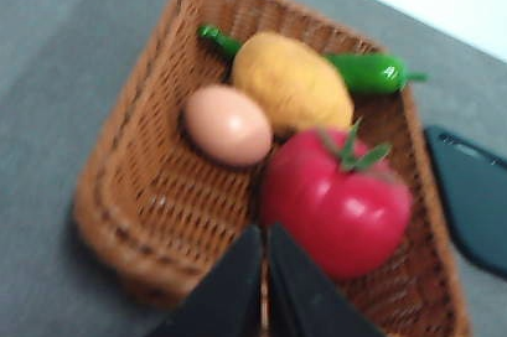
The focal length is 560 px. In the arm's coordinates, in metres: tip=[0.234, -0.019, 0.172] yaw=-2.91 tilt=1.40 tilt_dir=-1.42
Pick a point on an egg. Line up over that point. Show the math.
Egg: at (226, 124)
Spot straight below the gripper: below the image
Offset right in the image ≈ 0.019 m
Offset up in the image ≈ 0.188 m
Image right, in the arm's axes = (cos(yaw), sin(yaw)) = (cos(-2.91), sin(-2.91)) = (-0.973, -0.230)
Image up, in the arm's axes = (-sin(yaw), cos(yaw)) = (0.230, -0.973)
Move = offset right × image right + offset up × image up = 0.019 × (-0.973, -0.230) + 0.188 × (0.230, -0.973) = (0.025, -0.187) m
Target = tip + move = (0.234, -0.019) + (0.025, -0.187) = (0.259, -0.206) m
Distance to move = √(0.025² + (-0.187)²) = 0.189 m
Already lined up (within 0.02 m)? 0.189 ≥ 0.02, so no
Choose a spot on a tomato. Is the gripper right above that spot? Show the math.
Tomato: at (331, 191)
Spot straight below the gripper: below the image
Offset right in the image ≈ 0.071 m
Offset up in the image ≈ 0.129 m
Image right, in the arm's axes = (cos(yaw), sin(yaw)) = (cos(-2.91), sin(-2.91)) = (-0.973, -0.230)
Image up, in the arm's axes = (-sin(yaw), cos(yaw)) = (0.230, -0.973)
Move = offset right × image right + offset up × image up = 0.071 × (-0.973, -0.230) + 0.129 × (0.230, -0.973) = (-0.039, -0.142) m
Target = tip + move = (0.234, -0.019) + (-0.039, -0.142) = (0.195, -0.161) m
Distance to move = √((-0.039)² + (-0.142)²) = 0.147 m
Lined up (within 0.02 m)? 0.147 ≥ 0.02, so no
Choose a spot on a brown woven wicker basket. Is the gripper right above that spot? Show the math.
Brown woven wicker basket: at (160, 211)
Spot straight below the gripper: below the image
Offset right in the image ≈ -0.001 m
Offset up in the image ≈ 0.142 m
Image right, in the arm's axes = (cos(yaw), sin(yaw)) = (cos(-2.91), sin(-2.91)) = (-0.973, -0.230)
Image up, in the arm's axes = (-sin(yaw), cos(yaw)) = (0.230, -0.973)
Move = offset right × image right + offset up × image up = -0.001 × (-0.973, -0.230) + 0.142 × (0.230, -0.973) = (0.034, -0.138) m
Target = tip + move = (0.234, -0.019) + (0.034, -0.138) = (0.268, -0.157) m
Distance to move = √(0.034² + (-0.138)²) = 0.142 m
Lined up (within 0.02 m)? 0.142 ≥ 0.02, so no
